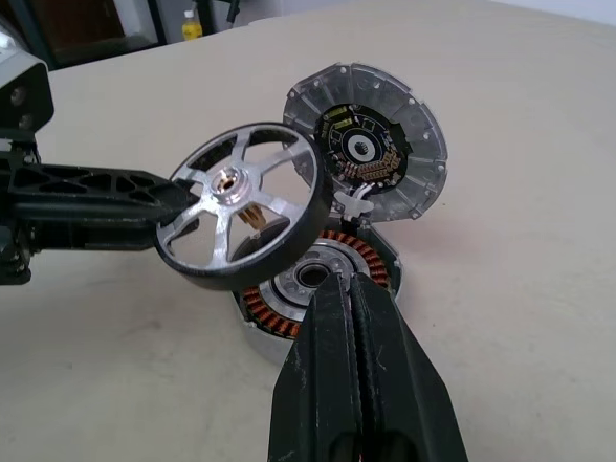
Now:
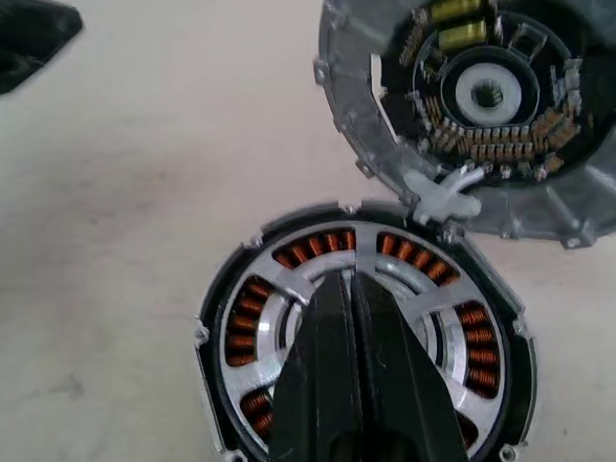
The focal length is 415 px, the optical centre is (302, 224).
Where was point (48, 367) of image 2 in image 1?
[142, 316]
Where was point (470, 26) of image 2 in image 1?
[345, 120]
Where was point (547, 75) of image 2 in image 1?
[380, 138]
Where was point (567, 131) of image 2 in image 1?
[396, 161]
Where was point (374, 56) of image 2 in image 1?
[310, 135]
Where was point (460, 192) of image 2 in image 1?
[362, 198]
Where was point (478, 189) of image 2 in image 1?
[369, 195]
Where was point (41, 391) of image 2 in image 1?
[139, 327]
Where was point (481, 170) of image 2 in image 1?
[369, 185]
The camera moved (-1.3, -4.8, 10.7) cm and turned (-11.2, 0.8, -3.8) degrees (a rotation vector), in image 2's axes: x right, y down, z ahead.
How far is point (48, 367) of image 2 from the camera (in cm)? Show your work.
In image 1: (142, 316)
Lens distortion: small
With the camera's turn undone = (142, 316) rotated by (11.2, -0.8, 3.8) degrees = (136, 223)
Parallax in y = 223 − 367 = -144 px
Pixels from centre = 223 − 224 = -1 px
Depth = (focal length × move down − pixels from centre × move ahead) / parallax = (415 × (-4.8) − (-1) × 10.7) / (-144) = (-1992 − (-10.7)) / (-144) = -1981.3 / (-144) = 13.8 cm
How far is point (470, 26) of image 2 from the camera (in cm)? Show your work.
In image 1: (345, 120)
Lens distortion: small
With the camera's turn undone = (345, 120) rotated by (11.2, -0.8, 3.8) degrees = (352, 32)
Parallax in x = 352 − 470 = -118 px
Pixels from centre = 352 − 302 = 50 px
Depth = (focal length × move right − pixels from centre × move ahead) / parallax = (415 × (-1.3) − 50 × 10.7) / (-118) = (-539.5 − 535) / (-118) = -1074.5 / (-118) = 9.1 cm
